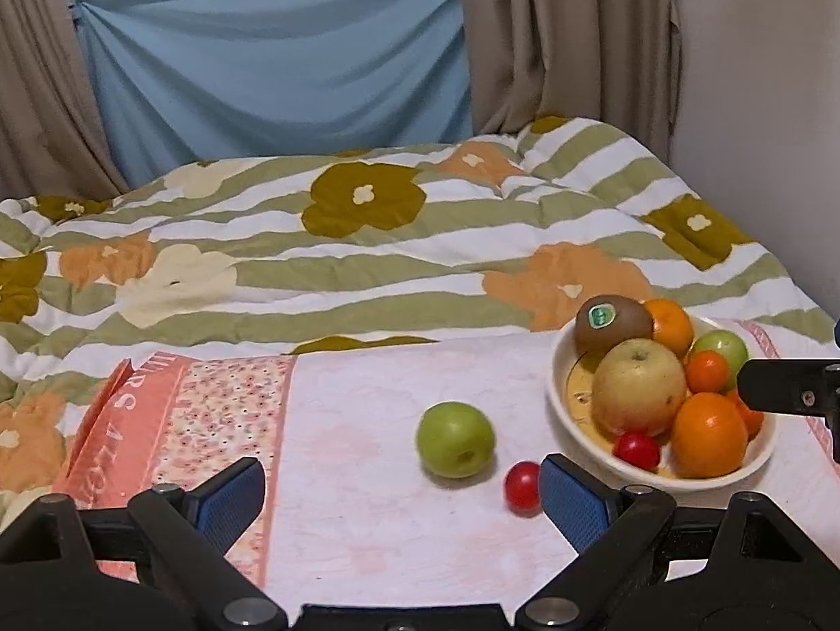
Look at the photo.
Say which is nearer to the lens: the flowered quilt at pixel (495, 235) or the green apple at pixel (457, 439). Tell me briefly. the green apple
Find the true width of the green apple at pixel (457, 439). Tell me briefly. Something like 0.053 m.
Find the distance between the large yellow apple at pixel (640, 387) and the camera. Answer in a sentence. The large yellow apple at pixel (640, 387) sits about 0.321 m away.
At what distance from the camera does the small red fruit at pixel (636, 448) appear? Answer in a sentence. I'd say 0.315 m.
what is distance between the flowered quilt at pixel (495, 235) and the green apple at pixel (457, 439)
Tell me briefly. 0.638 m or so.
